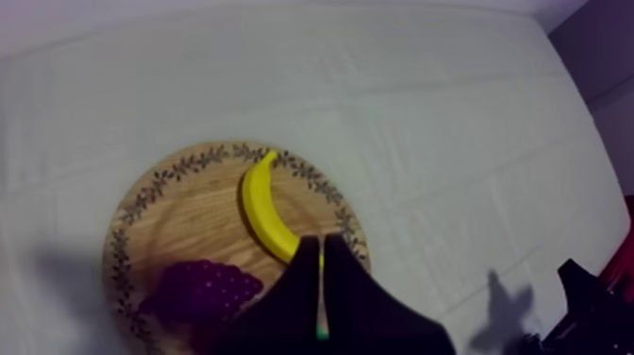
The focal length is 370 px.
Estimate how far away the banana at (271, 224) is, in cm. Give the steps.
Actual span ≈ 12.1 cm
Edge pixels: (255, 164), (281, 261)
Span in pixels = √((281 - 255)² + (261 - 164)²) = 100 px
Distance = focal length × actual span / span in pixels = 370 × 12.1 / 100 = 44.8 cm
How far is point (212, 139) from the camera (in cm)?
46.4
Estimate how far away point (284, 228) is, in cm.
42.3
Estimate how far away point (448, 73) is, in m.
0.663
